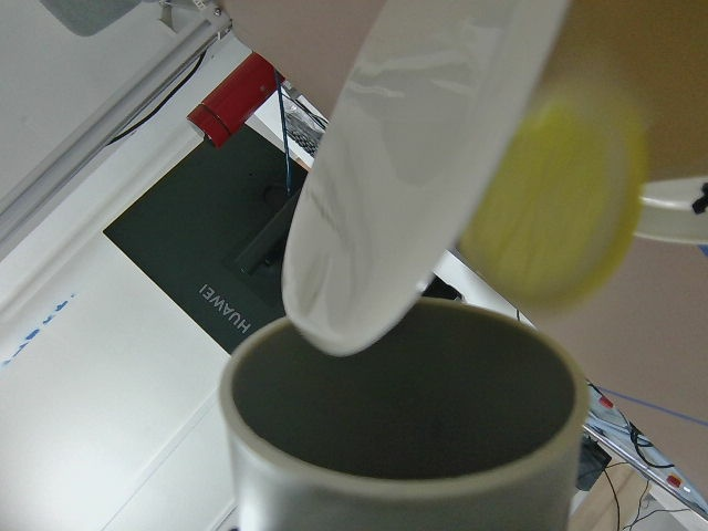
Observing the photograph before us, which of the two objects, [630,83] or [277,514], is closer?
[277,514]

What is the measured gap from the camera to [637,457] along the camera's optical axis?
1268 millimetres

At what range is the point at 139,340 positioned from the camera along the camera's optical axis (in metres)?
2.48

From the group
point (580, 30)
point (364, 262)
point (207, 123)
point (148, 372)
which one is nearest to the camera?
point (364, 262)

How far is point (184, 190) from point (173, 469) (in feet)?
6.55

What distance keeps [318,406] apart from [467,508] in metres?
0.07

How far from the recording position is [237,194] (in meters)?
0.89

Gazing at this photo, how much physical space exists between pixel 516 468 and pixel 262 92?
2.538 ft

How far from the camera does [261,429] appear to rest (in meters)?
0.14

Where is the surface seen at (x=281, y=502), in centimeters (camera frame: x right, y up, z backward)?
(-1.4, -4.5, -9.5)

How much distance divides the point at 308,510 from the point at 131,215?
0.90 meters

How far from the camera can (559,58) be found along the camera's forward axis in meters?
0.33

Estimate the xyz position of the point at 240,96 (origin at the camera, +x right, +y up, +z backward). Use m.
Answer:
(-0.172, 0.251, -0.768)

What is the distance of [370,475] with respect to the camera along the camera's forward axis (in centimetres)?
16.1

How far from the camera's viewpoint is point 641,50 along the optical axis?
28.7 cm

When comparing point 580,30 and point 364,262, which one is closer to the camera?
point 364,262

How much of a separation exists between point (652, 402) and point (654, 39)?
590 millimetres

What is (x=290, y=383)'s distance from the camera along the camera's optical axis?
5.79 inches

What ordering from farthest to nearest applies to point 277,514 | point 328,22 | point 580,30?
1. point 328,22
2. point 580,30
3. point 277,514

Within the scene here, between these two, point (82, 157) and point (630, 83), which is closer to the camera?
point (630, 83)

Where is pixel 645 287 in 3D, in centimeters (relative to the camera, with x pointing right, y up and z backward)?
(27.5, -2.2, -48.4)

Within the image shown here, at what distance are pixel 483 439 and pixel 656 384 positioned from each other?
2.017 feet

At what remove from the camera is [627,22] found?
11.02 inches
